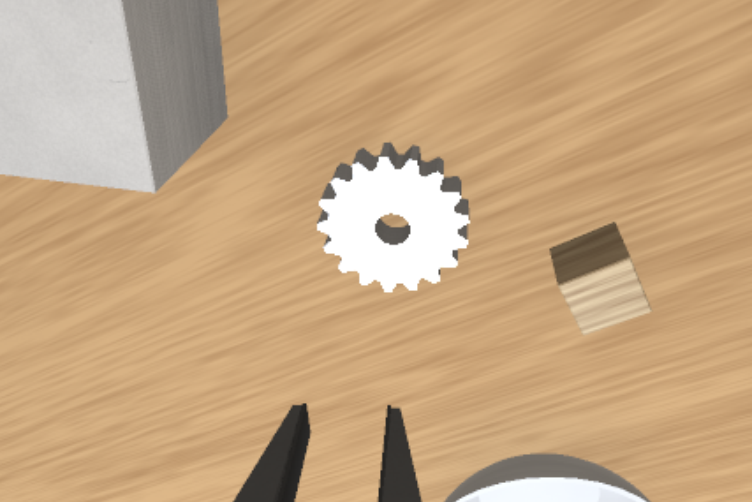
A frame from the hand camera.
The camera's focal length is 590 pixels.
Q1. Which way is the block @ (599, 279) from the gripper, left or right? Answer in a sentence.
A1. The side of the gripper that the block @ (599, 279) is on is the right.

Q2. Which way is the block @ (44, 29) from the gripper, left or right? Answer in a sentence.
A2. The side of the gripper that the block @ (44, 29) is on is the left.

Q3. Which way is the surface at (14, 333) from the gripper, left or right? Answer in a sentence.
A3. The side of the gripper that the surface at (14, 333) is on is the left.

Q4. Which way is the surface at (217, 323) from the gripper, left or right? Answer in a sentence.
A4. The side of the gripper that the surface at (217, 323) is on is the left.

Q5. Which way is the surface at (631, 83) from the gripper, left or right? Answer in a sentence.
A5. The side of the gripper that the surface at (631, 83) is on is the right.

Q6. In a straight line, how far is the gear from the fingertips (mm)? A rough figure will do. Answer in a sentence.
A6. Distance from the claw tips to the gear is estimated at 93 mm.

